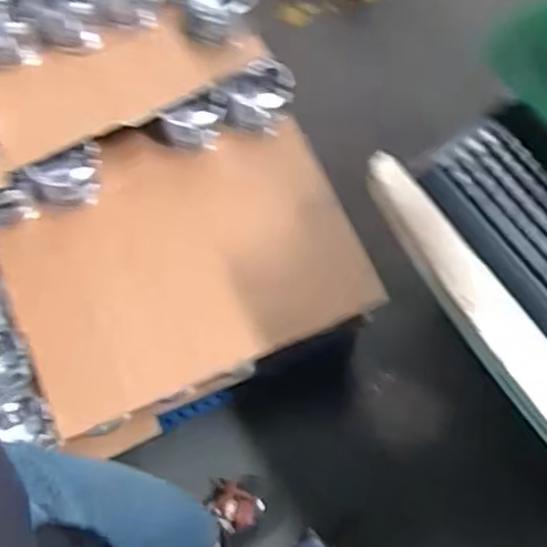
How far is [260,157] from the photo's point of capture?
1363 mm

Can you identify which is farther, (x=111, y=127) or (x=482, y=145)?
(x=111, y=127)

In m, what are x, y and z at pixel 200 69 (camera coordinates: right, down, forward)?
(-0.136, -0.383, 1.375)

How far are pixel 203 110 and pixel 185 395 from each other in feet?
1.696

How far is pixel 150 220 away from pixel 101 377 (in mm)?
304

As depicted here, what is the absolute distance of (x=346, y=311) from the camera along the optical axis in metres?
1.245

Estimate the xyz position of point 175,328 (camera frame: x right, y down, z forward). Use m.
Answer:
(-0.174, 0.098, 1.291)

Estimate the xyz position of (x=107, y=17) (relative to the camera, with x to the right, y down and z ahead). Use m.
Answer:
(-0.298, -0.462, 1.329)

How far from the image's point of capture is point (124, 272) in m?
1.329

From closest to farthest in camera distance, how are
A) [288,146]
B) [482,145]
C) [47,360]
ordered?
[482,145]
[47,360]
[288,146]

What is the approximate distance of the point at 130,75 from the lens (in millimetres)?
1374

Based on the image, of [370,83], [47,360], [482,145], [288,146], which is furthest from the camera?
[370,83]

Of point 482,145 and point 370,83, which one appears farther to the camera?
point 370,83

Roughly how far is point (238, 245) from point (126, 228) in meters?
0.211

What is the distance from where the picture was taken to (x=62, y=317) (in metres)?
1.284

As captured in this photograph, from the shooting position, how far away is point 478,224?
2.777ft

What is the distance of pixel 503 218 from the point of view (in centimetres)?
84.3

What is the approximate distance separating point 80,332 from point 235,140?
0.456m

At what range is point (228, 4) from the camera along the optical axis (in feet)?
4.301

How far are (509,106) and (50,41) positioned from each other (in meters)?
0.853

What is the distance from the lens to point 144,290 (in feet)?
4.329

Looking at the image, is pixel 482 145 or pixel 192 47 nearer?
pixel 482 145

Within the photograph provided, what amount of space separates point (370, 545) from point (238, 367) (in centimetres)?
52.1
